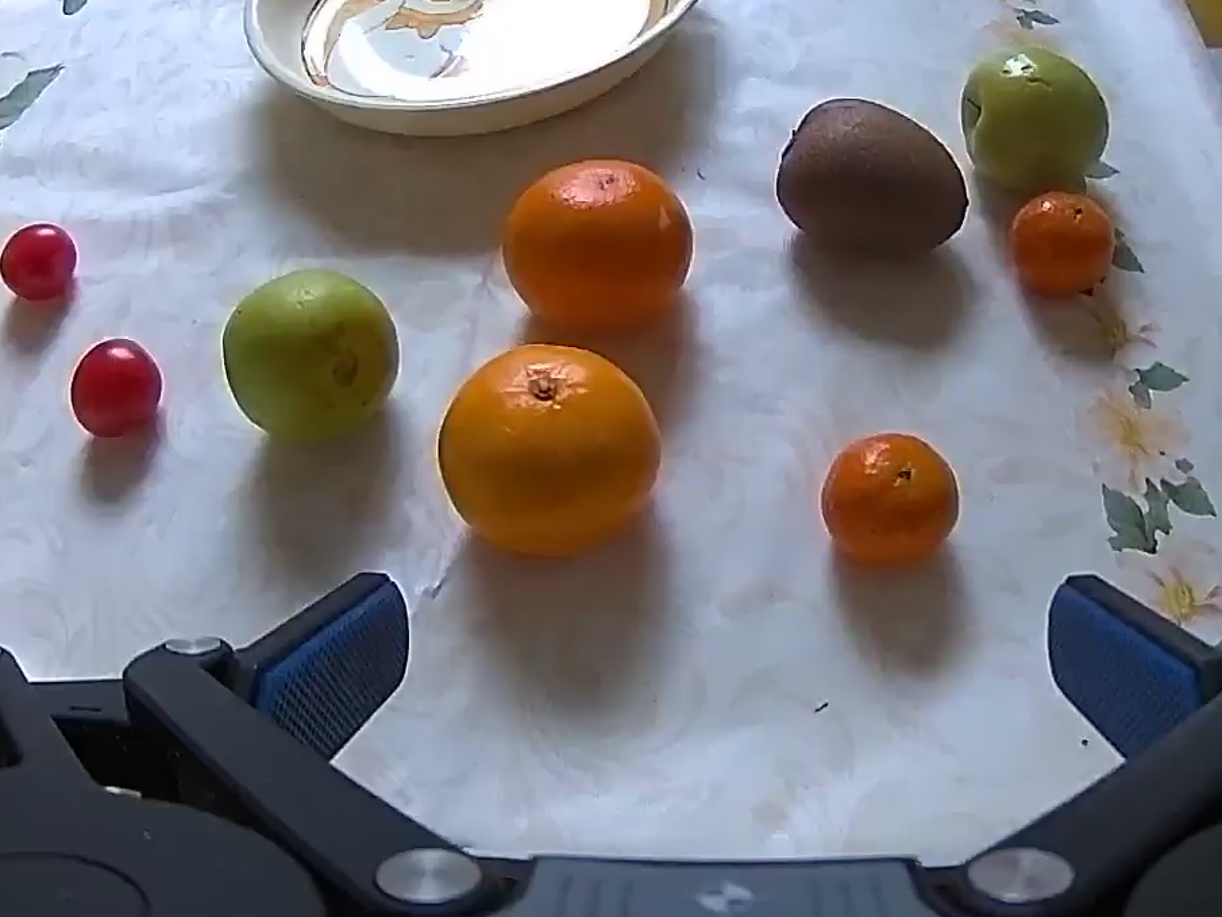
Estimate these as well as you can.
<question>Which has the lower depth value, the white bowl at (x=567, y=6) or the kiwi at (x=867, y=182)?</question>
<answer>It's the kiwi.</answer>
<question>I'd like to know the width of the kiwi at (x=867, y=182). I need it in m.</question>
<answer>Close to 0.063 m.</answer>
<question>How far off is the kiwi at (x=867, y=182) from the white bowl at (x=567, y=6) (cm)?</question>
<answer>Straight line: 17.2 cm.</answer>
